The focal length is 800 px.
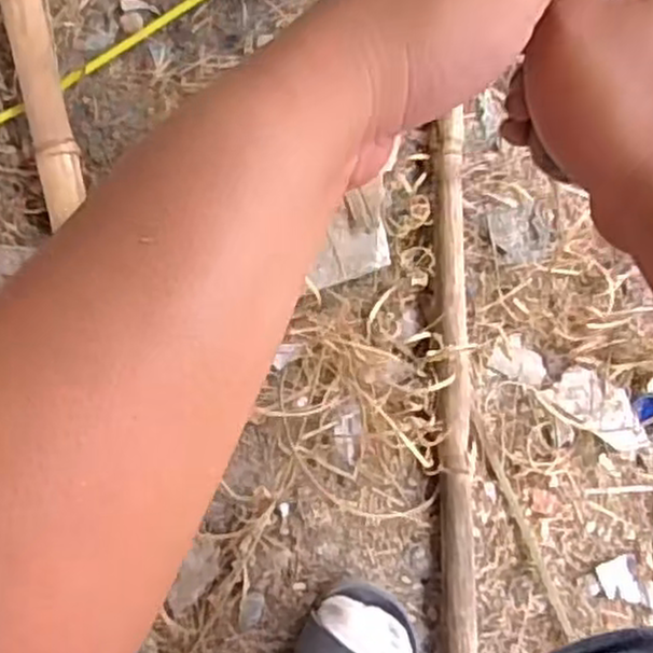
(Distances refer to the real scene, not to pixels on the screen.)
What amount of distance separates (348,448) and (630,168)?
1.581 ft

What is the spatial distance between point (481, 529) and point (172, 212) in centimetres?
59.3

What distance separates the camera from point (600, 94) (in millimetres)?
268

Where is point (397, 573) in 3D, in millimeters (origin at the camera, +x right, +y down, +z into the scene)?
(62, 225, 727)

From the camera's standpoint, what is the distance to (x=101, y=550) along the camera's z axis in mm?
213

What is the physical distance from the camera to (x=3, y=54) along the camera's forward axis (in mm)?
697

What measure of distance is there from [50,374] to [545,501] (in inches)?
24.74

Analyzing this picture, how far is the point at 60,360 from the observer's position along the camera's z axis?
0.681 ft

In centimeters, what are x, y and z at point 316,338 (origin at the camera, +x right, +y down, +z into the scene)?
(-1.1, 1.3, 71.6)

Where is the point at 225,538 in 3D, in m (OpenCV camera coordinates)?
(-0.091, 0.189, 0.701)

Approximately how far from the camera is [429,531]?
726 mm

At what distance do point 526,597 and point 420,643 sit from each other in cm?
10.6

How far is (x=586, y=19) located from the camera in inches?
10.62

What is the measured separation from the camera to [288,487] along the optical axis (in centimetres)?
71.5

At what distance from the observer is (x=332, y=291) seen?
0.751 meters

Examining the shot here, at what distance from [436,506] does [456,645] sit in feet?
0.391

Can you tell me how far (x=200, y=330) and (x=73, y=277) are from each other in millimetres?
38

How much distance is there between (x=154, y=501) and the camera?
0.224 metres
